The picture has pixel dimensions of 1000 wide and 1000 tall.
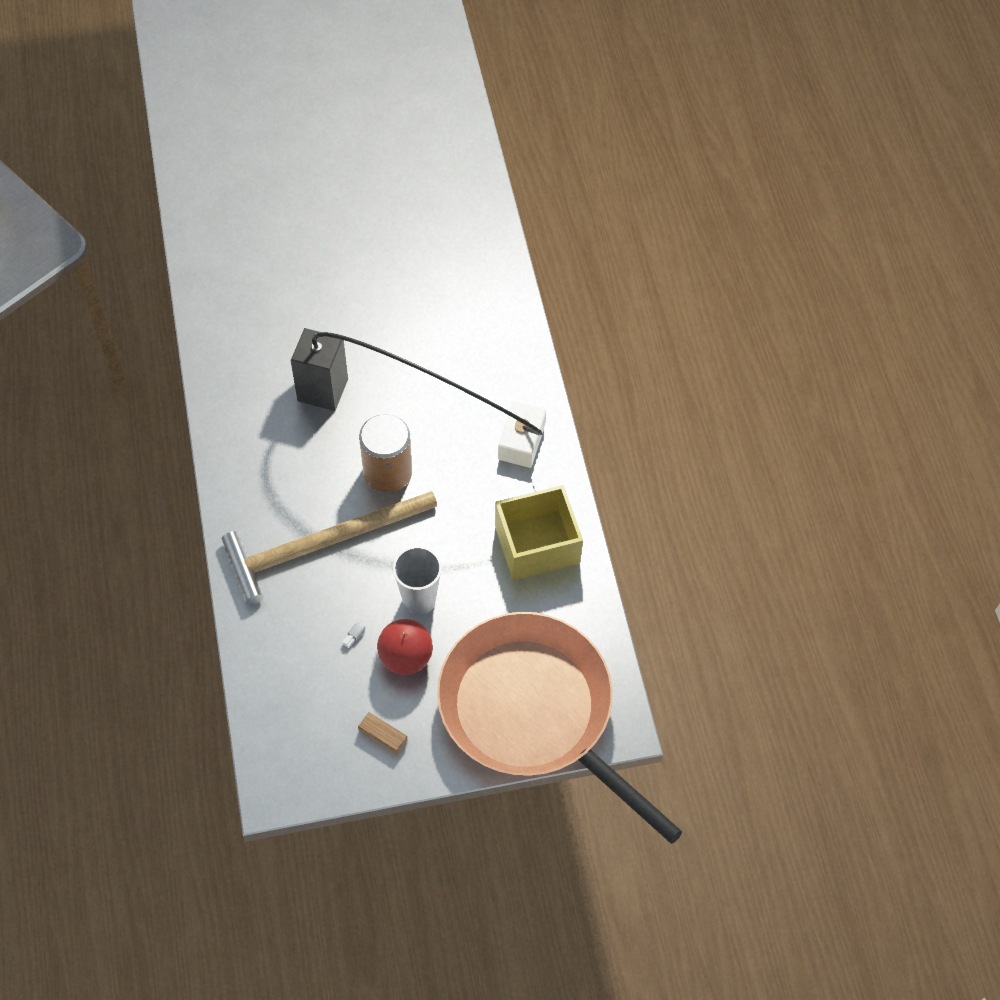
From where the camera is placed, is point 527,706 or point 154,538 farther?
point 154,538

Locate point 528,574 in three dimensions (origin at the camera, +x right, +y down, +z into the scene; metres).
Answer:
(0.041, 0.107, 2.362)

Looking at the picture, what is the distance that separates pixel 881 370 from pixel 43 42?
210.0 cm

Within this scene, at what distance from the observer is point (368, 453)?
234.2 cm

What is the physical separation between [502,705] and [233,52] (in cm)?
130.3

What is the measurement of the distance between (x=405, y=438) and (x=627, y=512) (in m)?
1.027

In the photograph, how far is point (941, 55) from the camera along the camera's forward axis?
391.0 centimetres

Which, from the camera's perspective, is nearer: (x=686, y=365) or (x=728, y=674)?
(x=728, y=674)

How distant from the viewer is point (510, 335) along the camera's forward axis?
257.3 centimetres

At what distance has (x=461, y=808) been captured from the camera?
2.987m

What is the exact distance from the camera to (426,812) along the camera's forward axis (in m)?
2.983

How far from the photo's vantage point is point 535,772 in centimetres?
217.8

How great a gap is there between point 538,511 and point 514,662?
0.237 meters

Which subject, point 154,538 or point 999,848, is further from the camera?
point 154,538

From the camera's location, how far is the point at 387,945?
9.399 ft

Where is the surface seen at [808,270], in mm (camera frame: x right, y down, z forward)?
(677, -504, 3593)

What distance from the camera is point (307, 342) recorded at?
2.421m
